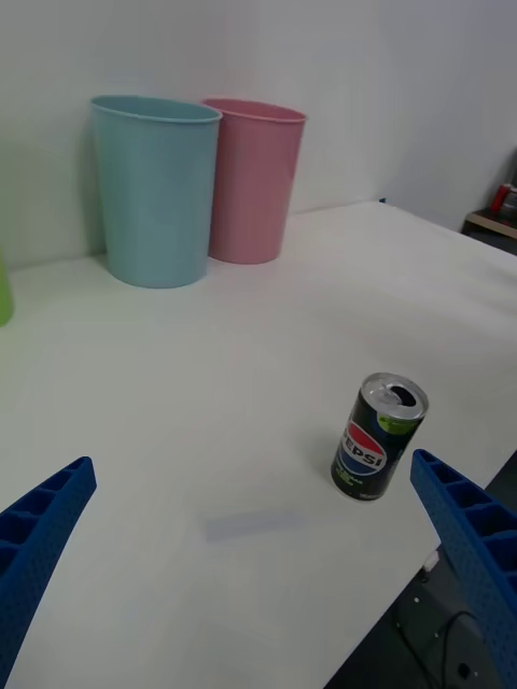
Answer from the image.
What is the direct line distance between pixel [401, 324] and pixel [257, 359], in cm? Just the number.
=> 24.0
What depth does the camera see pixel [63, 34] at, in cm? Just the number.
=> 50.1
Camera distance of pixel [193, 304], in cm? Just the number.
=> 59.2
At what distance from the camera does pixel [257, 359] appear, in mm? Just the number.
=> 508
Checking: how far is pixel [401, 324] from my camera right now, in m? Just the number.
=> 0.616
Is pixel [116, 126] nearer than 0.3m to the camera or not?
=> No.
